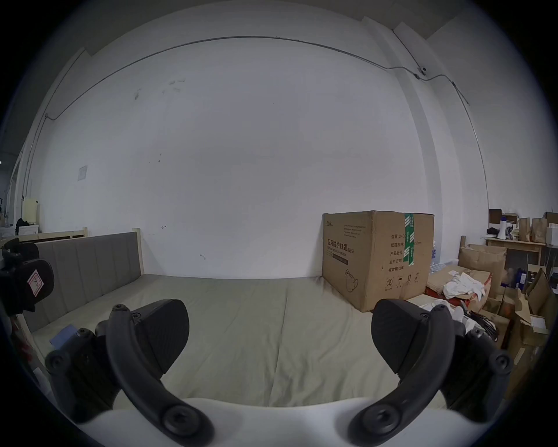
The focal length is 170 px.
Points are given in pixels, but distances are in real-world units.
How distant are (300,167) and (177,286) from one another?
124.3 cm

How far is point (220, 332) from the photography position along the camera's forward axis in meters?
0.537

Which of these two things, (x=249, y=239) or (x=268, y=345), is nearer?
(x=268, y=345)

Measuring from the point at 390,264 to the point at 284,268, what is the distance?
768 millimetres

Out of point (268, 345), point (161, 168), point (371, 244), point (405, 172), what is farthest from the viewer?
point (405, 172)

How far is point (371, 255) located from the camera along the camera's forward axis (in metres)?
0.669

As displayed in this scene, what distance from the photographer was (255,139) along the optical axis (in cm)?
117.4

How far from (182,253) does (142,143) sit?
1080 millimetres

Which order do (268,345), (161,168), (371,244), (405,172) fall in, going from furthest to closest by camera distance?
1. (405,172)
2. (161,168)
3. (371,244)
4. (268,345)

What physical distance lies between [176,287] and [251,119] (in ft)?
4.503

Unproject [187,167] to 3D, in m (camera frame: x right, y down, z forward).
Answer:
(-0.713, -0.439, 1.116)

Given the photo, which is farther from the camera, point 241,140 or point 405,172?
point 405,172

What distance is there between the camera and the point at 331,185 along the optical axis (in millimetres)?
1259

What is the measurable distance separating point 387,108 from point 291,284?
2.088m

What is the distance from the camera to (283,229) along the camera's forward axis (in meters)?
1.227

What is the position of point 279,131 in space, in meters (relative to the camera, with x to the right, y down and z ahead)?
(0.006, -0.740, 1.194)

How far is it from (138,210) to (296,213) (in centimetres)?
133.3

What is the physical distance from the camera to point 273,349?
0.464m

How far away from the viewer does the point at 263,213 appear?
1204 mm

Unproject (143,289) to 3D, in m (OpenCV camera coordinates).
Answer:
(-0.877, 0.426, 0.776)

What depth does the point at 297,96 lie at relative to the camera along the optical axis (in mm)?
1198

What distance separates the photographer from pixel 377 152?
1.298 metres

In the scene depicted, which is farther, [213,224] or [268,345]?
[213,224]
